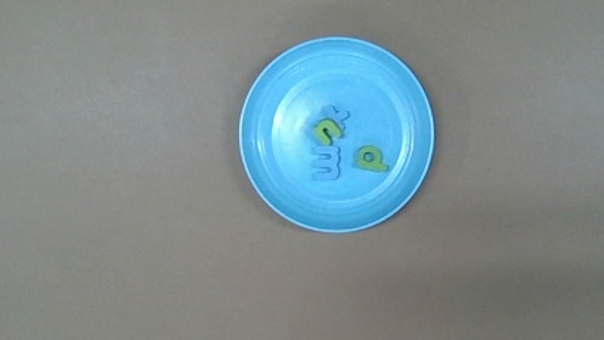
The blue plate at pixel <337, 127> has a width of 19.9 centimeters.
In this image, the depth of the blue plate at pixel <337, 127> is roughly 60.2 centimeters.
